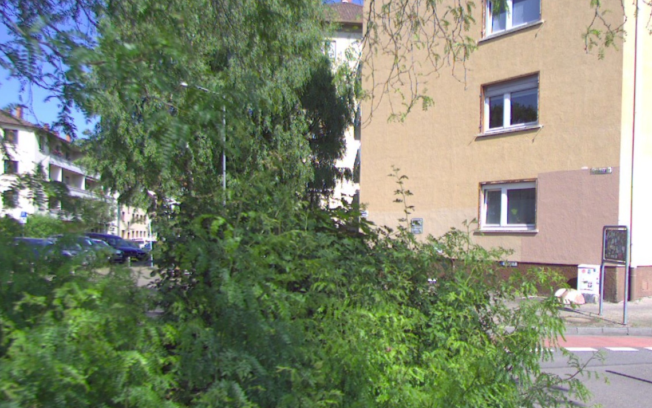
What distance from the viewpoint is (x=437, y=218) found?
1810 centimetres

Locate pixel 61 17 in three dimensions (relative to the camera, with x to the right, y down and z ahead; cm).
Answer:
(-78, -53, 176)

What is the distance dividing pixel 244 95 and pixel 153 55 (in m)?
0.62

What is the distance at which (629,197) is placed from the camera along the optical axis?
1385cm

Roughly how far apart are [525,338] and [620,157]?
259 inches

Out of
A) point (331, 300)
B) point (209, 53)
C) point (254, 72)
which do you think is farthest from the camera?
point (331, 300)

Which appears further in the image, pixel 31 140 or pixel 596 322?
pixel 31 140

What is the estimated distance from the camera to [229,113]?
233 cm

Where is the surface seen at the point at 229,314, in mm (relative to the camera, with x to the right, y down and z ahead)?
(-633, 706, 3740)

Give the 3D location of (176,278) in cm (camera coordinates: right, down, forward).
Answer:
(-105, 51, 401)

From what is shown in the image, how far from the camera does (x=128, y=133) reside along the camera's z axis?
2570 cm

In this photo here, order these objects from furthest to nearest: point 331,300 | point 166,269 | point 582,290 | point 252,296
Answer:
point 582,290
point 166,269
point 252,296
point 331,300

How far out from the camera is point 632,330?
10.3 metres

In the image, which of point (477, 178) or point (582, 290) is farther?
point (477, 178)

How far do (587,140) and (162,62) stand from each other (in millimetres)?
14557

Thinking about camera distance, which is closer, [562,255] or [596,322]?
[596,322]

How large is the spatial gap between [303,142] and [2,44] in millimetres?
25057

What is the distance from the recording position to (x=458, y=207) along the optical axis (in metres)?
17.5

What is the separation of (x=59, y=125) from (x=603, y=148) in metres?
12.4

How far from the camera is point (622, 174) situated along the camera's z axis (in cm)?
1367

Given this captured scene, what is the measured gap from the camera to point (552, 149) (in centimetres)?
1516

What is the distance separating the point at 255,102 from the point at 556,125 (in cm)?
1439

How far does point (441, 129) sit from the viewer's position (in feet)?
59.7
